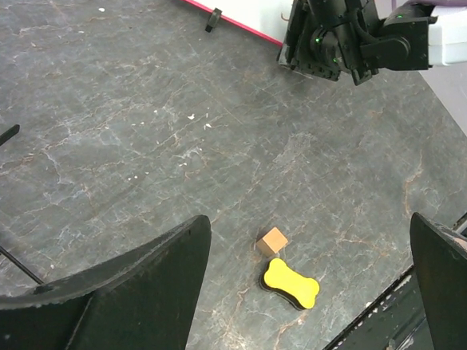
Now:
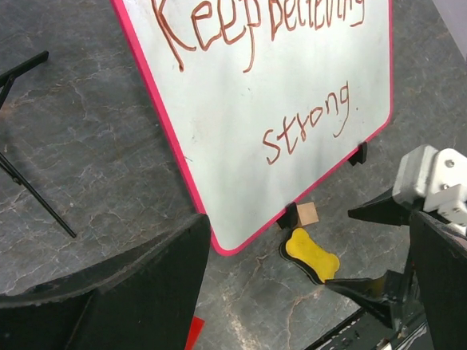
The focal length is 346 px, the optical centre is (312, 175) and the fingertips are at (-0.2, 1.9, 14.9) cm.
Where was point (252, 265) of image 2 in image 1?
[235, 300]
